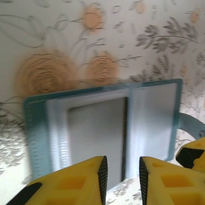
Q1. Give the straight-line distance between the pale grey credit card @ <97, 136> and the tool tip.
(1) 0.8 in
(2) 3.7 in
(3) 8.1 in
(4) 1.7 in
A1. (4) 1.7 in

